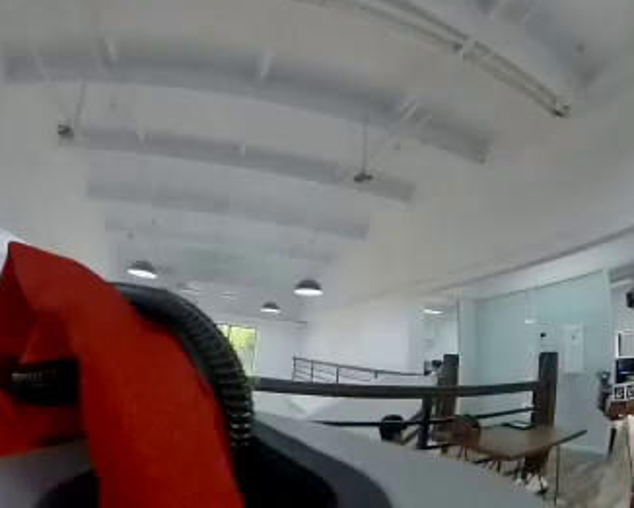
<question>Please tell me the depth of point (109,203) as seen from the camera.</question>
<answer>around 4.574 meters</answer>
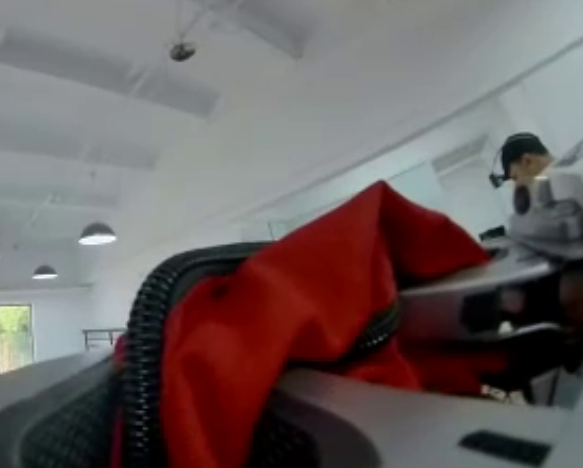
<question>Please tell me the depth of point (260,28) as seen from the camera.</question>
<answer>around 2.814 meters</answer>
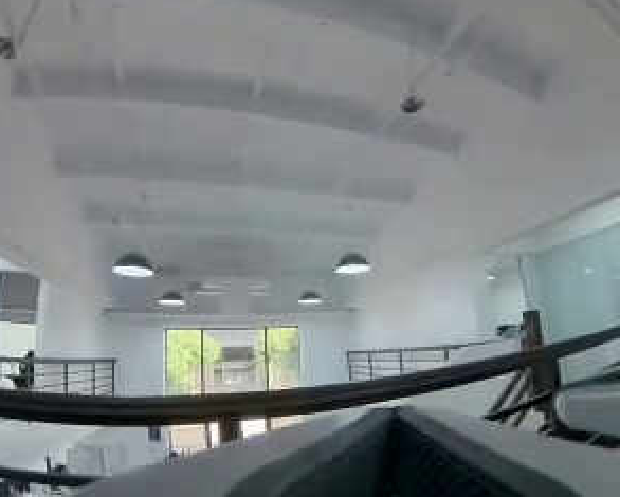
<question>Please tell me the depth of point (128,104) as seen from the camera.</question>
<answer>around 3.366 meters</answer>
